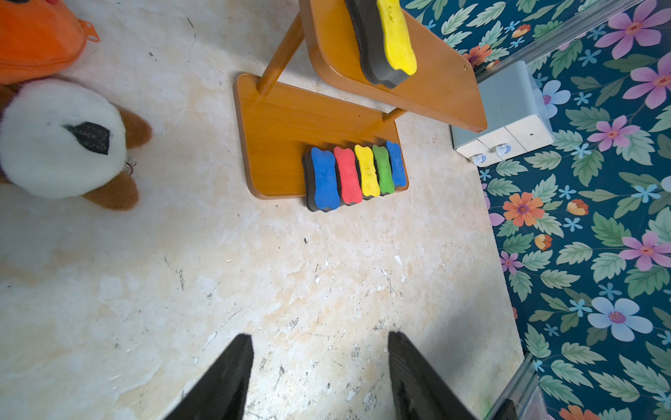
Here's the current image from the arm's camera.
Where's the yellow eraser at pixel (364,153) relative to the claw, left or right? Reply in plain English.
It's right for the yellow eraser at pixel (364,153).
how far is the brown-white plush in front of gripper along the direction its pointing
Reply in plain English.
The brown-white plush is 9.0 cm ahead.
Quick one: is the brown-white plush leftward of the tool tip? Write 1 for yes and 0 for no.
1
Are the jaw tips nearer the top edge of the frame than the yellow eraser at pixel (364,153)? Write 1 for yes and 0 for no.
0.
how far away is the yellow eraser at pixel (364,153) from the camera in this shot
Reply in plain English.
Roughly 33.4 cm from the viewpoint.
